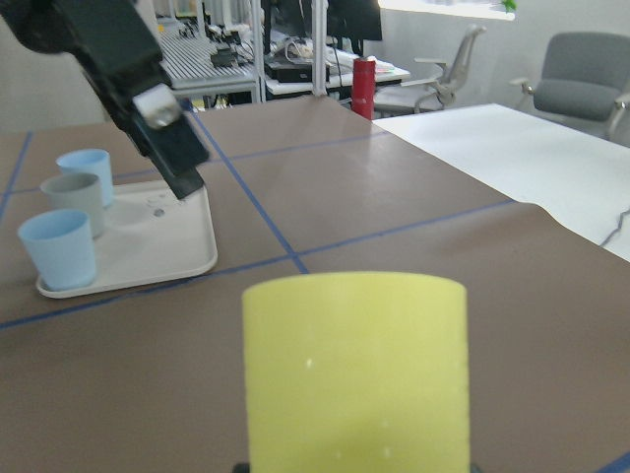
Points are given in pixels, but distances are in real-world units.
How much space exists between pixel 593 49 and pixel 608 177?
1.717 m

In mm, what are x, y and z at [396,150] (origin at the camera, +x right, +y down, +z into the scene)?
(172, -181, 976)

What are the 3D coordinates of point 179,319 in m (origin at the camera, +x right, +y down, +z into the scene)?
(-0.157, 0.097, 0.522)

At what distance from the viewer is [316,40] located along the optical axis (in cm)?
127.8

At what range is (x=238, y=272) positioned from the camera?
59.9 centimetres

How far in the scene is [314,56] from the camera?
1.306 m

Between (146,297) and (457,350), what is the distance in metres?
0.499

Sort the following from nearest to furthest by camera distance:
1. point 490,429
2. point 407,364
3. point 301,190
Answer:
point 407,364
point 490,429
point 301,190

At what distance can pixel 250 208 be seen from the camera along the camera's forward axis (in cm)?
75.7

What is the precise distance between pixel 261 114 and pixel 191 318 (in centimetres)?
82.5

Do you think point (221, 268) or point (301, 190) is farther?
point (301, 190)

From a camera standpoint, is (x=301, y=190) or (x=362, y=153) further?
(x=362, y=153)

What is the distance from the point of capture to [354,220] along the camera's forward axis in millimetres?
715

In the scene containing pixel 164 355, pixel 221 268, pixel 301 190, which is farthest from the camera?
pixel 301 190

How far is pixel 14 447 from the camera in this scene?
1.259ft

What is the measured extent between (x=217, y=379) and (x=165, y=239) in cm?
28.9

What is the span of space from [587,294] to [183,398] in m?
0.474

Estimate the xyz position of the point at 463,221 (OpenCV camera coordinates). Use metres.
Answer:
(0.229, -0.021, 0.708)

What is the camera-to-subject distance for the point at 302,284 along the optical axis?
12.1 centimetres

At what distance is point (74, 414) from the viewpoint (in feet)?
1.355

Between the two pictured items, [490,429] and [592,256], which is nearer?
[490,429]

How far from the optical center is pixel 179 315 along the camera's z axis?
527mm

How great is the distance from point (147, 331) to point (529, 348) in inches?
16.17
